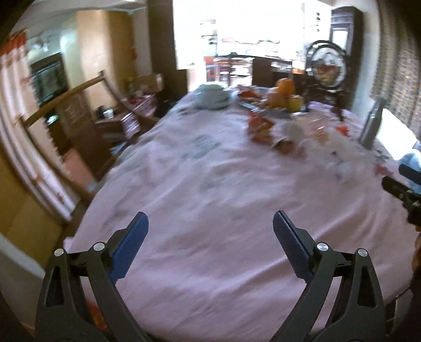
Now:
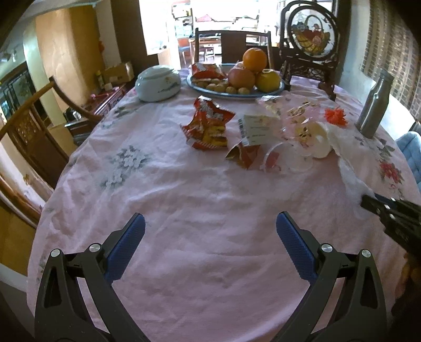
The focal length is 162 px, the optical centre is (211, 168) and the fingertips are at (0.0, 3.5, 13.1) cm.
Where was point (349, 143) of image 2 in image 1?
[350, 149]
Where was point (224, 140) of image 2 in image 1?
[270, 137]
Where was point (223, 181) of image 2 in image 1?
[273, 159]
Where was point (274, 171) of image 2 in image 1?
[302, 157]
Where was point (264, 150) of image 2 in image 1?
[296, 145]
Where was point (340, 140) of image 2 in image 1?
[344, 147]
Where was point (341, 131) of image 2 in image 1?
[345, 142]
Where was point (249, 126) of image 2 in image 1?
[288, 129]
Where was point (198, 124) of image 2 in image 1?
[254, 127]
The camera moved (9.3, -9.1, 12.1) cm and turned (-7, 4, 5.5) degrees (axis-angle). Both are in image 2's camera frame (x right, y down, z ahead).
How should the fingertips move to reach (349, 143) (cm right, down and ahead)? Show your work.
Match in image 1: (350, 149)
Lens distortion: too large to triangulate
Estimated depth ≈ 20.6 cm
Right of the camera ≈ 24.3 cm
Down from the camera ≈ -4.4 cm
Offset = (right, down, depth) − fingertips = (24.3, -4.4, 20.6) − (0.0, 3.5, 13.1) = (24.3, -7.9, 7.5) cm
If I closed now, would that point be between the fingertips? no
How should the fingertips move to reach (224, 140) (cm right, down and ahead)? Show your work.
Match in image 1: (270, 137)
Lens distortion: too large to triangulate
Estimated depth ≈ 26.2 cm
Right of the camera = (x − centre x) × depth / focal length = (224 − 211) × 26.2 / 162 = 2.1 cm
Down from the camera = (y − centre y) × depth / focal length = (140 − 168) × 26.2 / 162 = -4.5 cm
Offset = (right, down, depth) − fingertips = (2.1, -4.5, 26.2) − (0.0, 3.5, 13.1) = (2.1, -8.0, 13.1) cm
If I closed now, would that point be between the fingertips? no
